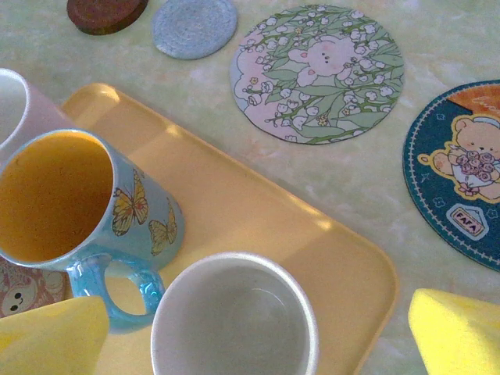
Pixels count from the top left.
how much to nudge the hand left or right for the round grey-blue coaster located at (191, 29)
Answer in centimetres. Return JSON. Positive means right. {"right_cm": -7.4}
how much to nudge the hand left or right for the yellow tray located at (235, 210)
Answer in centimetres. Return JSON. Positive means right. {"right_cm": -1.7}
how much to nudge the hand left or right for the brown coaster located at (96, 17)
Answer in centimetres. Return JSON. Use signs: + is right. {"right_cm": -20.0}
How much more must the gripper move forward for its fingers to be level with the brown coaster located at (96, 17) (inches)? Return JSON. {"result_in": 14.5}
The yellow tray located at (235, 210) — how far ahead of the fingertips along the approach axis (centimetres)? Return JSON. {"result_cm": 17.3}
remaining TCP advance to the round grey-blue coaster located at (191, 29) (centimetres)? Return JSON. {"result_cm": 33.5}
